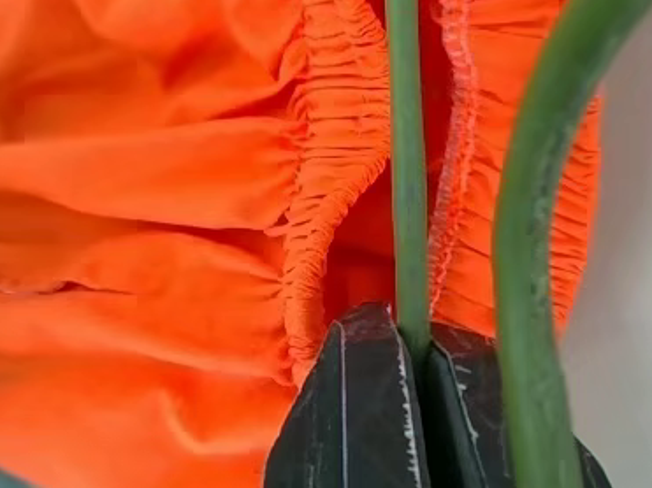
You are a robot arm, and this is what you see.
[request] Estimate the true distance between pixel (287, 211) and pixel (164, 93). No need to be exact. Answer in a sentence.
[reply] The straight-line distance between pixel (287, 211) and pixel (164, 93) is 47 mm.
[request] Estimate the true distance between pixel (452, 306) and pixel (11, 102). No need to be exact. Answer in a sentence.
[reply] The straight-line distance between pixel (452, 306) and pixel (11, 102) is 140 mm.
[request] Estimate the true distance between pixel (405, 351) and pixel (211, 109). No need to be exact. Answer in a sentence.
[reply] The straight-line distance between pixel (405, 351) and pixel (211, 109) is 79 mm.
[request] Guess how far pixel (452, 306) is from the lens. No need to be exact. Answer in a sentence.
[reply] Pixel (452, 306) sits 98 mm from the camera.
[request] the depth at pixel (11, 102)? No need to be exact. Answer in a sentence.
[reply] The estimated depth of pixel (11, 102) from the camera is 185 mm.
